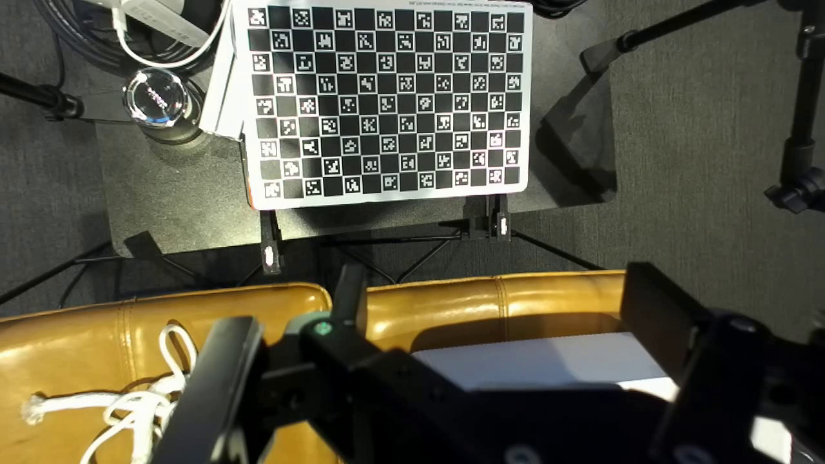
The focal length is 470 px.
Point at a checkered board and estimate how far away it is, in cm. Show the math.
Location: (388, 102)
Edge pixels: (243, 104), (529, 104)
Size in pixels = 529 - 243 = 286 px
Actual size ~ 29.9 cm
Distance from the camera = focal length * actual size / size in pixels = 470 * 29.9 / 286 = 49.1 cm
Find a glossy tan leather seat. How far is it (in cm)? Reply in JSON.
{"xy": [75, 350], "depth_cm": 50.3}
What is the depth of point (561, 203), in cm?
60.8
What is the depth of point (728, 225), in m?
1.602
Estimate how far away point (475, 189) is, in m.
0.528
